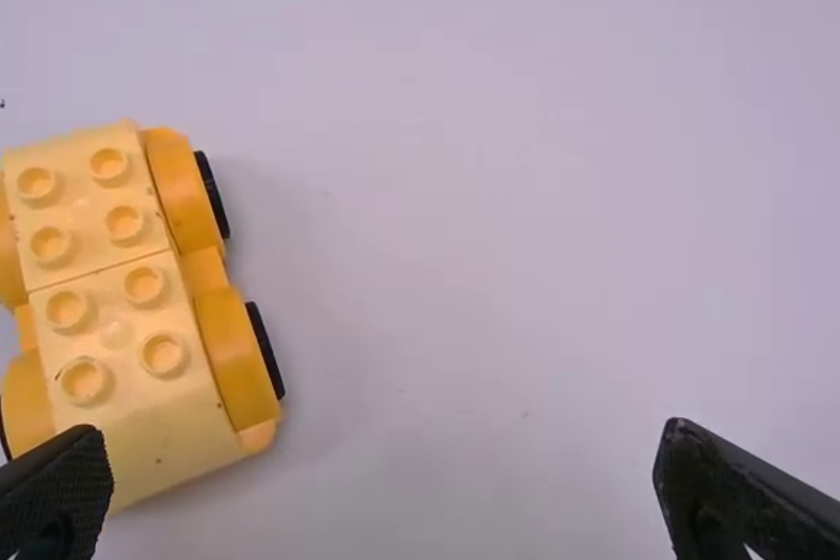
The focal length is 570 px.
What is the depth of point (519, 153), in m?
0.201
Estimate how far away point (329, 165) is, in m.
0.190
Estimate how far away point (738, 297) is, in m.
0.190
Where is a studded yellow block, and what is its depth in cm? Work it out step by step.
Position in the image: (95, 239)
Edge pixels: (51, 139), (166, 487)
Size in pixels = sqrt((166 - 51)^2 + (487 - 139)^2) = 367 px
Actual size: about 8.7 cm
Depth = focal length * actual size / size in pixels = 570 * 8.7 / 367 = 13.5 cm
